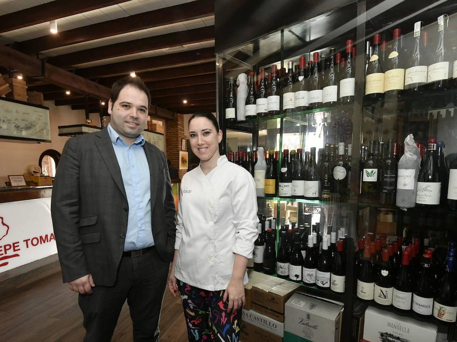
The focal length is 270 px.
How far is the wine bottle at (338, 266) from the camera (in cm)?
158.0
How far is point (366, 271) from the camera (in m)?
1.475
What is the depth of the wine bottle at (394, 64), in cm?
130.2
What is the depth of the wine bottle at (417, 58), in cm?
125.0
